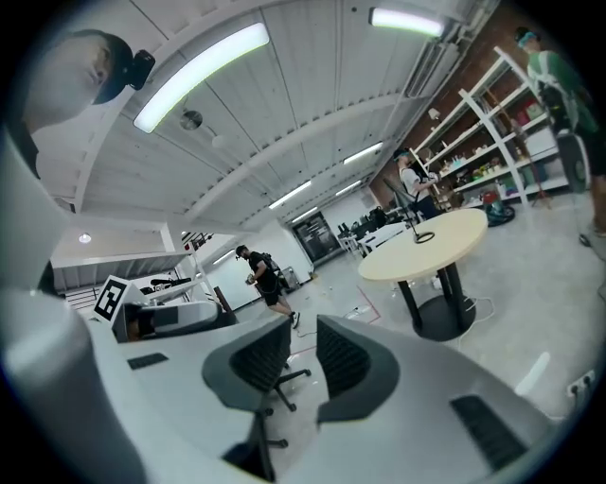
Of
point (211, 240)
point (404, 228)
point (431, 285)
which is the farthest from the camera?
point (211, 240)

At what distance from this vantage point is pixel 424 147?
242.8 centimetres

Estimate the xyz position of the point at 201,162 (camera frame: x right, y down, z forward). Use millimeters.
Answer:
(-1430, -1138, 1493)

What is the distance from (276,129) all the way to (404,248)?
2228 mm

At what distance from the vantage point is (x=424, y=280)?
141.4 centimetres

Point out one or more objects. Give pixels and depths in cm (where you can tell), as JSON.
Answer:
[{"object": "table", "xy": [445, 241]}, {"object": "lamp", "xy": [424, 237], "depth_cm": 78.9}]

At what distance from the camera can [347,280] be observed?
119.00 inches

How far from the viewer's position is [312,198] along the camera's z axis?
461.5cm

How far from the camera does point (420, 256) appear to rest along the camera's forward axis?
0.613 metres

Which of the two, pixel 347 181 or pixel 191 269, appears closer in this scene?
pixel 191 269

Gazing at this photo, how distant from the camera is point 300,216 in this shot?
4.615m

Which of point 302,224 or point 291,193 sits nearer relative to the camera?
point 291,193

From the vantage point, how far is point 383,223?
3.390 m

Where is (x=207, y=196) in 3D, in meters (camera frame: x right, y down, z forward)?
(-1.710, -0.861, 2.088)

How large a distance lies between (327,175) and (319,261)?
2776mm

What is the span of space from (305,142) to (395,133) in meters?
3.189

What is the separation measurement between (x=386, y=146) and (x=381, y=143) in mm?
1214

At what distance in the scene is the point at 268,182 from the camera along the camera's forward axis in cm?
296.0
